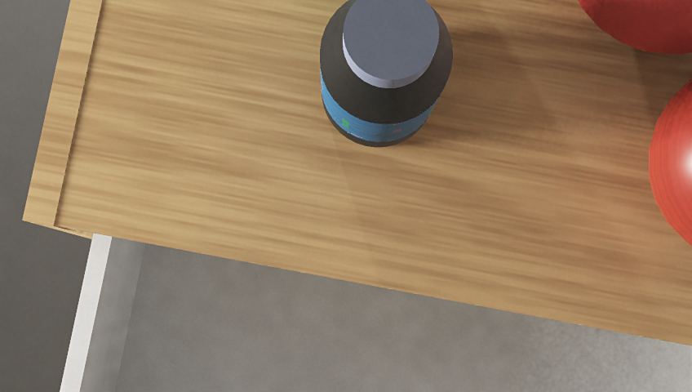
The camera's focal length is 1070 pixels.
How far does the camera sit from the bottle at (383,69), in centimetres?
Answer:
33.1 cm.
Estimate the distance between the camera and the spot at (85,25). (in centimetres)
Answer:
42.5 cm.
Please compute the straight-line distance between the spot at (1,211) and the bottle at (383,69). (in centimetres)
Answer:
76.0 cm.
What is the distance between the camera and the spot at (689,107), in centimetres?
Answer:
37.3 cm.
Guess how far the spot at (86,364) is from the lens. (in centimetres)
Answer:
44.8 cm.
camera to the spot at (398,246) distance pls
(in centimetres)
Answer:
41.8 cm.
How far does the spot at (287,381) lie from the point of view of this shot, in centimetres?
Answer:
52.4 cm.
